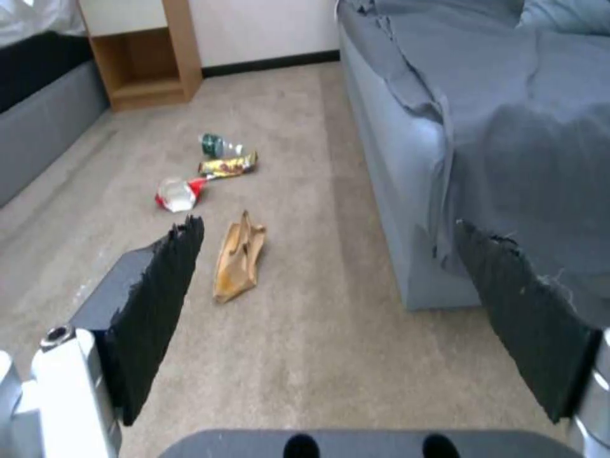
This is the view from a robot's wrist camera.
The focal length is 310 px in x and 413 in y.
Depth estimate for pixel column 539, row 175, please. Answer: I'd say 0.413 meters.
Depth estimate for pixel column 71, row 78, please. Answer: I'd say 1.376 meters.
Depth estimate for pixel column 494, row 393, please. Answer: I'd say 0.518 meters.
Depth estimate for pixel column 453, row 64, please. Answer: I'd say 0.565 meters.
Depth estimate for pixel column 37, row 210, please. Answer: I'd say 1.009 meters.
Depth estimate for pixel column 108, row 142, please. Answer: I'd say 1.337 meters.
